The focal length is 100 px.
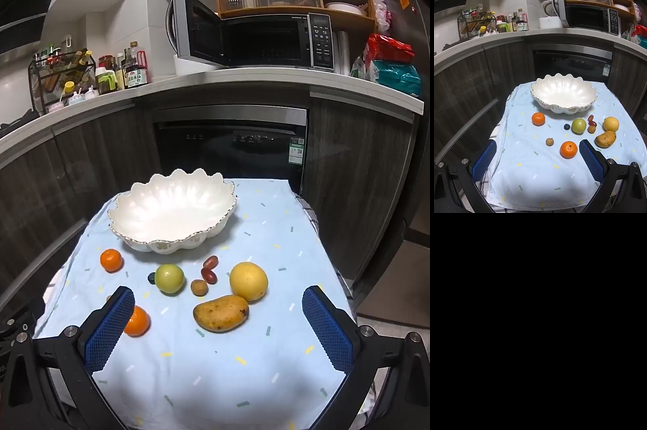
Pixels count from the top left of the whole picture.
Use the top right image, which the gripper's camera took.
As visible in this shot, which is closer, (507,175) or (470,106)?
(507,175)

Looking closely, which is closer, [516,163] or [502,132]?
[516,163]

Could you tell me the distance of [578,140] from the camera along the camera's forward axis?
0.28 m

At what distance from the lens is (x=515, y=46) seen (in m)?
0.60

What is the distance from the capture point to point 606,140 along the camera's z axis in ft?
0.78

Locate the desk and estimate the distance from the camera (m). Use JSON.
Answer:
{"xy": [532, 178], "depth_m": 0.203}

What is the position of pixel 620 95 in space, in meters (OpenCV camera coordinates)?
(0.593, -0.091, 0.565)

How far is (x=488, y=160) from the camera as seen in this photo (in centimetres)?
7.8

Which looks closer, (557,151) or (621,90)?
(557,151)

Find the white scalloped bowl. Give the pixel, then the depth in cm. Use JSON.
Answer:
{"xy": [563, 95], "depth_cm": 47.5}

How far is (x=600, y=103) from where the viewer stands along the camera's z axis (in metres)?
0.41

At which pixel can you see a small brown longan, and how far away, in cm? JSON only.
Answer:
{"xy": [549, 142], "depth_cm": 27.3}

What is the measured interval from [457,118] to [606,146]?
629 mm

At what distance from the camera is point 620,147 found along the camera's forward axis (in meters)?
0.23

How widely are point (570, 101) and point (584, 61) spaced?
36.2 cm

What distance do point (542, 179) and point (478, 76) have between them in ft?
1.73

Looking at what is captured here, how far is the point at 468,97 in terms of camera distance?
0.41 m

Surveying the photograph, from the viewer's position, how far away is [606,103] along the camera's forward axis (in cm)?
41.1

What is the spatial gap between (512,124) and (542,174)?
0.669 feet

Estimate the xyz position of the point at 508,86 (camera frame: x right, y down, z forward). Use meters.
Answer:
(-0.221, -0.142, 0.669)
